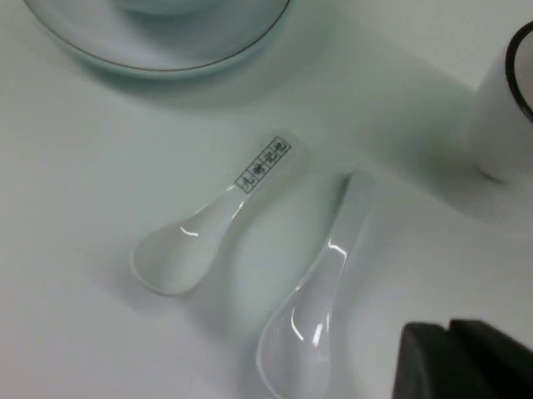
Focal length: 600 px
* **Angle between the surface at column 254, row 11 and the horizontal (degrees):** 11
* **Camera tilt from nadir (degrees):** 24
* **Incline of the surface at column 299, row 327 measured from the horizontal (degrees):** 0
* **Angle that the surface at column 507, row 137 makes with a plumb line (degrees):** 11
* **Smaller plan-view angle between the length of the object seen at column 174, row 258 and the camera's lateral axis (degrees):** 49
